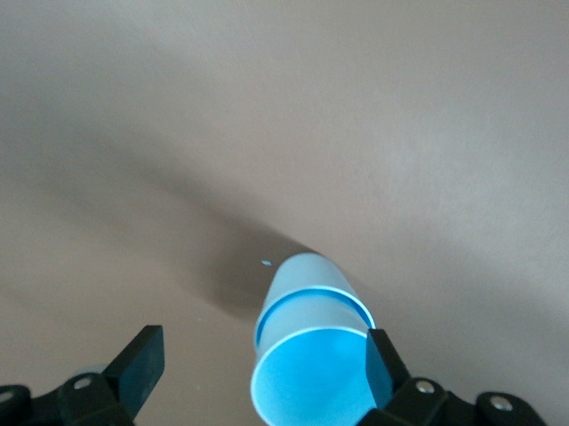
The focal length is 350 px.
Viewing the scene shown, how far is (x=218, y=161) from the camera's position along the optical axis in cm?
26.4

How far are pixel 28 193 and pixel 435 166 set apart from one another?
1.051 feet

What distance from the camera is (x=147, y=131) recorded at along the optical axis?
0.26 meters

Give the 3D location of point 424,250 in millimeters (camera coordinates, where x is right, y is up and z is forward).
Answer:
(112, -28, 282)

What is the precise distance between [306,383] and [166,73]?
0.23 meters

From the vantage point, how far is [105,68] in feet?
0.81

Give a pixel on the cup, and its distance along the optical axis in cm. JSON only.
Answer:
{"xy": [312, 374], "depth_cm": 20.0}

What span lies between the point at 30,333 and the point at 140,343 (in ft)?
0.82

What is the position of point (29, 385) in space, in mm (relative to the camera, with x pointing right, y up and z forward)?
(-240, -158, 319)

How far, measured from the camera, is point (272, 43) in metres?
0.24

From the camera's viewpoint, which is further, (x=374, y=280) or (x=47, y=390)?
(x=47, y=390)

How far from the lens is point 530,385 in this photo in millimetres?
316

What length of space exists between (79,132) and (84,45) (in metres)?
0.06

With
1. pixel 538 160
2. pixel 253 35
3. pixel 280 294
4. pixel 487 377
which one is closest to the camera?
pixel 280 294

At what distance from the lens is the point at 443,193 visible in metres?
0.27

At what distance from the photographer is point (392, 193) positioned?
26.9 cm

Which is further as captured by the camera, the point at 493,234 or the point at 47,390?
the point at 47,390

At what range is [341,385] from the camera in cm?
19.0
